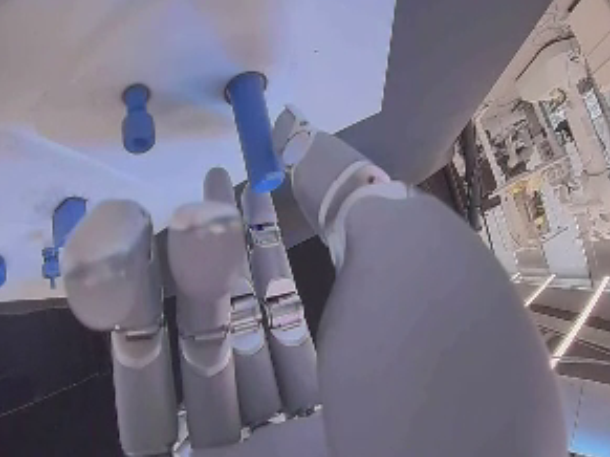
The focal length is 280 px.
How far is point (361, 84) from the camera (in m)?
0.179
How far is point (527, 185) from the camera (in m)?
2.607
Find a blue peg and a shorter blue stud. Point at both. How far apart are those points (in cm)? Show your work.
Blue peg: pixel (254, 131), depth ≈ 11.4 cm
Shorter blue stud: pixel (137, 116), depth ≈ 8.8 cm
Gap across the image ≈ 4.1 cm
Depth gap = 11.4 − 8.8 = 2.6 cm
Straight-line distance = √(gap across the image² + depth gap²) = √(4.1² + 2.6²) = 4.9 cm
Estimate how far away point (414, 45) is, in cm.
16.1
